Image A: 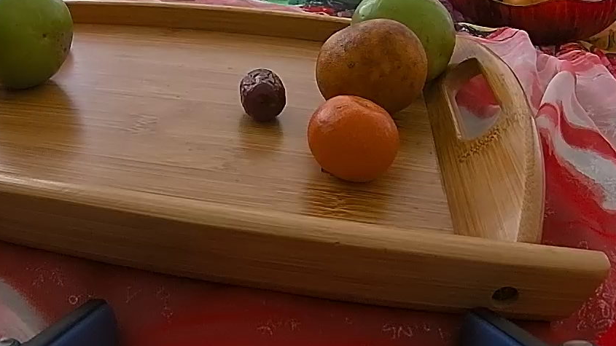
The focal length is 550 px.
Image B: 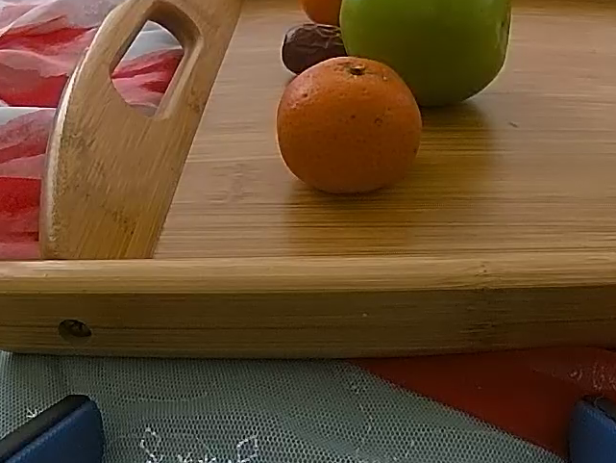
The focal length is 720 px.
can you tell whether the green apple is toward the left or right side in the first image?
left
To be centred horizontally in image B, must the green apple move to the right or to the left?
left
